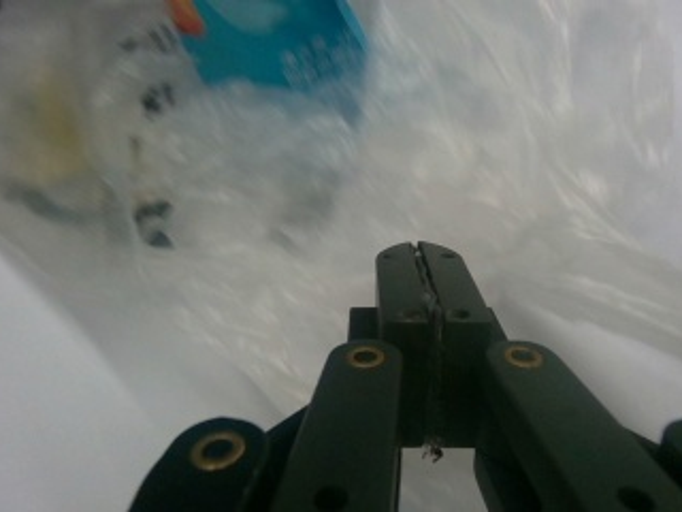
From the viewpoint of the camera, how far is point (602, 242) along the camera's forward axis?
13.0 cm

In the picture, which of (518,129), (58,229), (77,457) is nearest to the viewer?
(77,457)

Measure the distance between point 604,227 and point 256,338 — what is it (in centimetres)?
10.7

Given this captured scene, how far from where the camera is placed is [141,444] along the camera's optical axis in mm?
131

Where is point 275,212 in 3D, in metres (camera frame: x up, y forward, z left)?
(0.015, 0.164, 0.022)

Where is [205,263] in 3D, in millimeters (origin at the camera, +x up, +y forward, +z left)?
(-2, 159, 45)

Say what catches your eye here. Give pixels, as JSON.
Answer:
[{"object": "film", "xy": [523, 137]}]

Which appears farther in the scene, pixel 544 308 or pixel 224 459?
pixel 544 308

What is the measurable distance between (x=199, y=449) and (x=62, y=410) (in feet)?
0.355

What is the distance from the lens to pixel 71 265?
0.567ft

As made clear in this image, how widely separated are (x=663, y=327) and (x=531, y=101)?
9.0cm

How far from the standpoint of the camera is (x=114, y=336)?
15.3 centimetres

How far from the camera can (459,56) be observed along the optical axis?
16.8 centimetres

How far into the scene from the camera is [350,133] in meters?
0.167

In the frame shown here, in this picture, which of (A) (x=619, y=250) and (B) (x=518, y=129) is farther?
(B) (x=518, y=129)

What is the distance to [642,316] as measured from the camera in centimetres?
11.7

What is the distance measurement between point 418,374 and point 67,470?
0.110 m

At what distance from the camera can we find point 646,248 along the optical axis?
0.413 feet
